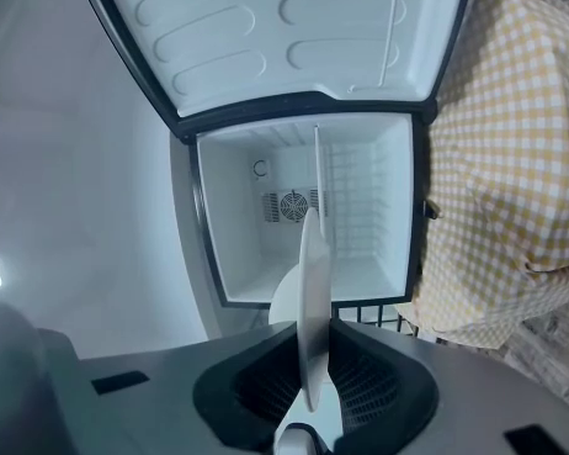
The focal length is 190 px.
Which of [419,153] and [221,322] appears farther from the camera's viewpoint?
[221,322]

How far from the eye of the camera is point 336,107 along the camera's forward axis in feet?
0.824

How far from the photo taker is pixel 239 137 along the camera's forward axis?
0.356m

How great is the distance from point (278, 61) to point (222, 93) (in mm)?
94

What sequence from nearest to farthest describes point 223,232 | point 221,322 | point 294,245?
1. point 223,232
2. point 294,245
3. point 221,322

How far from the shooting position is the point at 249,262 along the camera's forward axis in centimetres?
51.7

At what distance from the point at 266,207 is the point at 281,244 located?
0.397ft

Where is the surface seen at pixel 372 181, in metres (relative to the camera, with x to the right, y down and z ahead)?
(0.242, -0.129, 0.474)

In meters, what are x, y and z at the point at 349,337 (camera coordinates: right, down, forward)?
(0.030, 0.055, 0.081)

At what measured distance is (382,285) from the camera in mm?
374

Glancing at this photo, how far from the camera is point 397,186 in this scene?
0.340m

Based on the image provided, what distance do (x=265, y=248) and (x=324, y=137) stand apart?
365 millimetres

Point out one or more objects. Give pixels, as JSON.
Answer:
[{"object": "plate", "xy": [312, 274]}]

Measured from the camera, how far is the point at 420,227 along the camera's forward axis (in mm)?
298

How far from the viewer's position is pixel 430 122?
24.6cm

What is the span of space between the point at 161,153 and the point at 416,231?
1.748 meters

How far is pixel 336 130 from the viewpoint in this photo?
1.125 feet

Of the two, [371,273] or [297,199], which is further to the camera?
[297,199]
